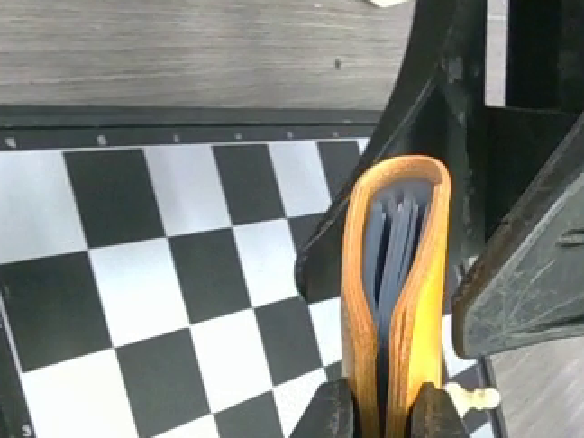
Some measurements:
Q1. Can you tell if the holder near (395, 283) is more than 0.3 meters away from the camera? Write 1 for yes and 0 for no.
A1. 0

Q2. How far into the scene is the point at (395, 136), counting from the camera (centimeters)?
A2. Approximately 22.6 centimeters.

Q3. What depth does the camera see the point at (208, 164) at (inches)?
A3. 13.2 inches from the camera.

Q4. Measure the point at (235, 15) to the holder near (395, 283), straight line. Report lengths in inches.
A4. Close to 11.1 inches.

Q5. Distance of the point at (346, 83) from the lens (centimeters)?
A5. 46.0 centimeters or so.

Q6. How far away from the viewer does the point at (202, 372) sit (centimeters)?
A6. Somewhere near 30.7 centimeters.

